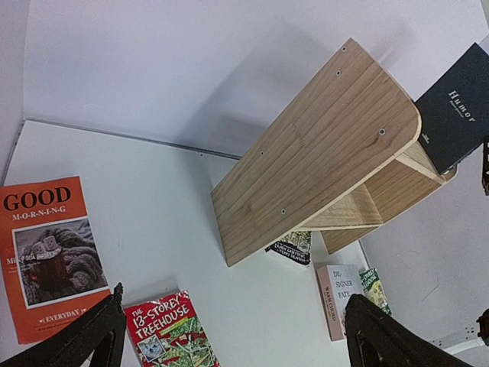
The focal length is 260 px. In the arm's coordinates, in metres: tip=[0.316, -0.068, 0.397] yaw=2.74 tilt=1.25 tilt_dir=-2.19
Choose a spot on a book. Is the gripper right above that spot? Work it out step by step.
Book: pixel (169, 336)
Where the gripper would land: (111, 346)
Offset right in the picture ≈ 0.096 m
Offset up in the picture ≈ 0.037 m
Picture right, in the arm's axes = (cos(yaw), sin(yaw)) = (cos(2.74), sin(2.74)) = (-0.920, 0.391)
Picture up, in the arm's axes = (-sin(yaw), cos(yaw)) = (-0.391, -0.920)
Move = offset right × picture right + offset up × picture up = 0.096 × (-0.920, 0.391) + 0.037 × (-0.391, -0.920) = (-0.103, 0.003) m
Goal = tip + move = (0.316, -0.068) + (-0.103, 0.003) = (0.213, -0.065) m
Length of the move = √((-0.103)² + 0.003²) = 0.103 m
Lined up (within 0.02 m)? 0.103 ≥ 0.02, so no
